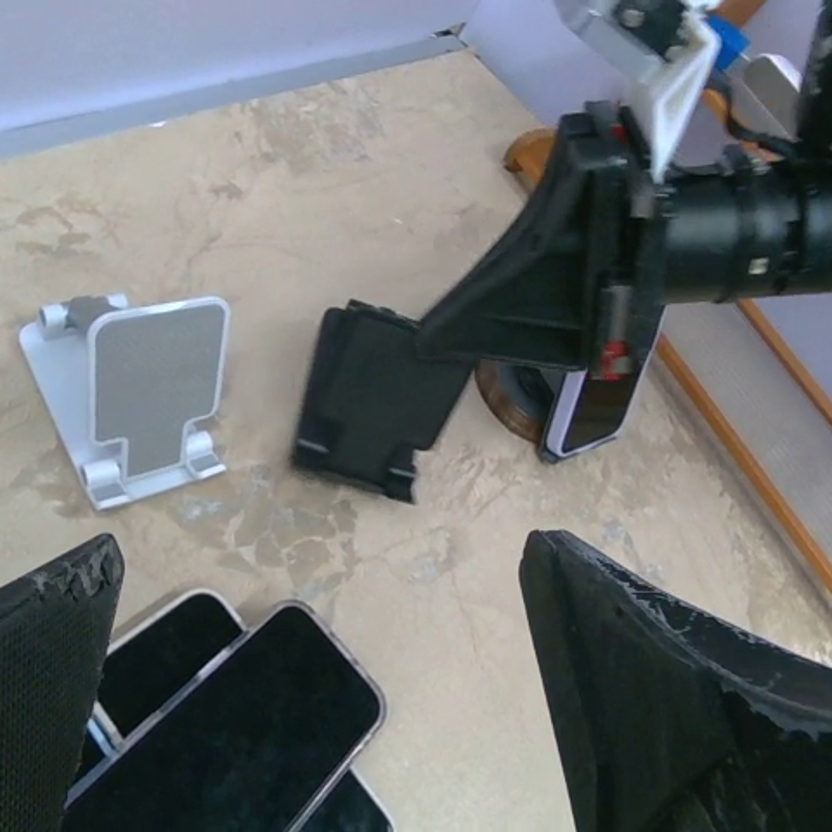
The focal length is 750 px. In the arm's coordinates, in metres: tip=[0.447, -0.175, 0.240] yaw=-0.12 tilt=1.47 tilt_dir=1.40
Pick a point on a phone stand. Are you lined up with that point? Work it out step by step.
Phone stand: at (127, 364)
Where the gripper would land if it went straight down: (146, 753)
Error right in the image ~ -0.044 m
Error up in the image ~ 0.139 m
Image right, in the arm's axes = (cos(yaw), sin(yaw)) = (cos(-0.12), sin(-0.12)) = (0.993, -0.120)
Image up, in the arm's axes = (-sin(yaw), cos(yaw)) = (0.120, 0.993)
Move = error right * image right + error up * image up = -0.044 * (0.993, -0.120) + 0.139 * (0.120, 0.993) = (-0.027, 0.143) m
Target = tip + move = (0.447, -0.175) + (-0.027, 0.143) = (0.420, -0.032) m
Length of the move = sqrt((-0.027)**2 + 0.143**2) = 0.146 m
Lined up (within 0.02 m)? 0.146 >= 0.02, so no
